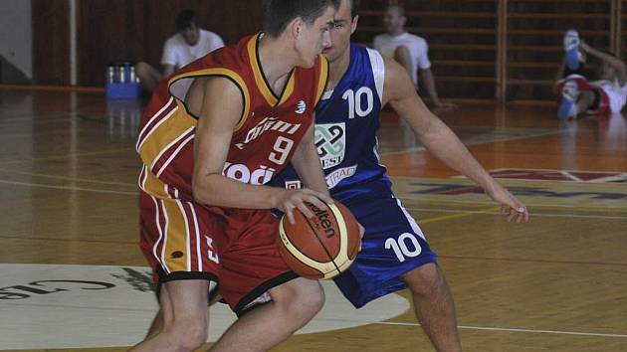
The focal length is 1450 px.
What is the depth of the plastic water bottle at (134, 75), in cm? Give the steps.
Endpoints: (133, 64), (134, 83)
Actual size ≈ 27.0 cm
Size in the image = √((134 − 133)² + (83 − 64)²) = 19 px
Distance from the camera = focal length × actual size ÷ size in the image = 1450 × 27.0 ÷ 19 = 2060.5 cm
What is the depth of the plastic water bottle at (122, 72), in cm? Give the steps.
Endpoints: (122, 62), (122, 83)
Actual size ≈ 29.6 cm
Size in the image = 83 − 62 = 21 px
Distance from the camera = focal length × actual size ÷ size in the image = 1450 × 29.6 ÷ 21 = 2043.8 cm
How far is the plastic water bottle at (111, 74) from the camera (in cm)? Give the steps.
Endpoints: (111, 64), (111, 83)
Actual size ≈ 26.8 cm
Size in the image = 83 − 64 = 19 px
Distance from the camera = focal length × actual size ÷ size in the image = 1450 × 26.8 ÷ 19 = 2045.3 cm
